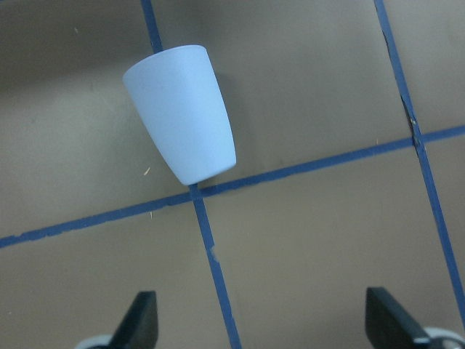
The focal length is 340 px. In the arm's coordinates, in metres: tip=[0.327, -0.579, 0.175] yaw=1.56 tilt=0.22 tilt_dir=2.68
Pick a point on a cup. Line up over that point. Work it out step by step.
Cup: pixel (182, 113)
Where the gripper would land: (230, 250)
Error right in the image ≈ -0.042 m
Error up in the image ≈ 0.120 m
Image right, in the arm's axes = (cos(yaw), sin(yaw)) = (cos(1.56), sin(1.56)) = (0.011, 1.000)
Image up, in the arm's axes = (-sin(yaw), cos(yaw)) = (-1.000, 0.011)
Move = error right × image right + error up × image up = -0.042 × (0.011, 1.000) + 0.120 × (-1.000, 0.011) = (-0.120, -0.041) m
New position = tip + move = (0.327, -0.579) + (-0.120, -0.041) = (0.207, -0.620) m
Distance to move = √((-0.120)² + (-0.041)²) = 0.127 m
Lined up to begin with (within 0.02 m)? 0.127 ≥ 0.02, so no
